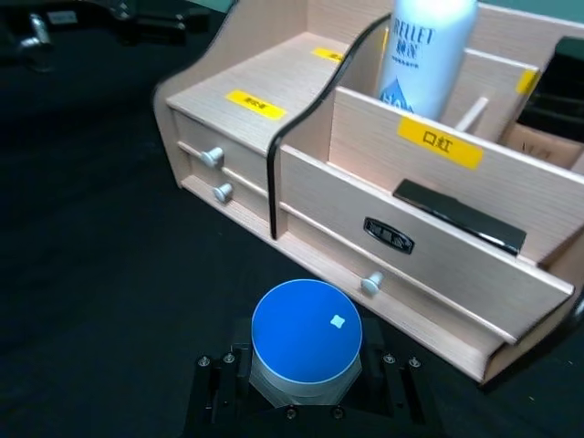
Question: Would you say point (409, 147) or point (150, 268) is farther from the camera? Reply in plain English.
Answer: Point (150, 268) is the more distant one.

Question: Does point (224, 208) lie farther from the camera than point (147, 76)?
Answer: no

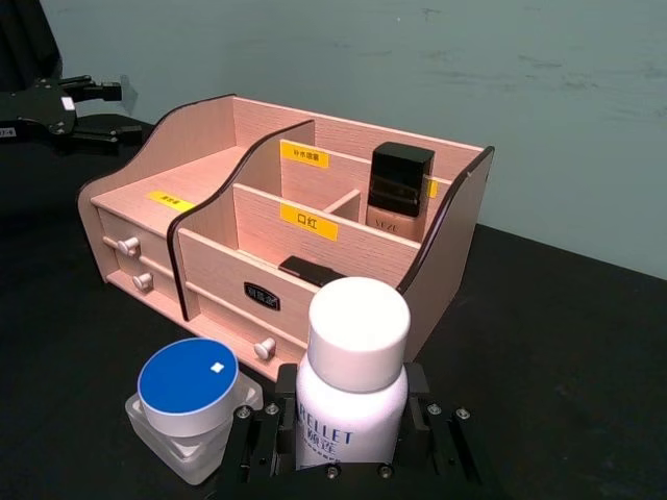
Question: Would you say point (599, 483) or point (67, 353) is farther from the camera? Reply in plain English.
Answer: Point (67, 353) is the more distant one.

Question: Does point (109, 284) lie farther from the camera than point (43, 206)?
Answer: no

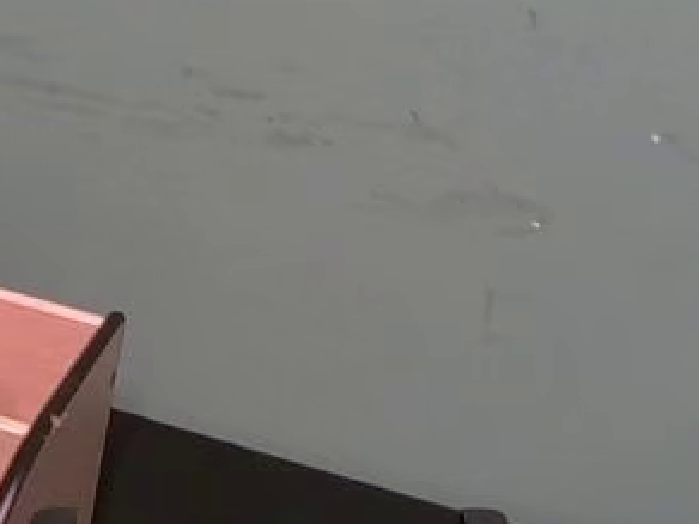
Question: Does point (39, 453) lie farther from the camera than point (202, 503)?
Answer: no

